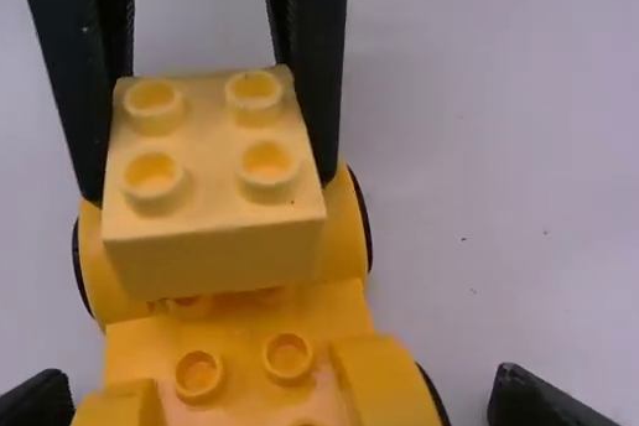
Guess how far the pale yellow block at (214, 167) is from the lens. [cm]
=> 8 cm
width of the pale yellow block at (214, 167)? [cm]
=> 3 cm
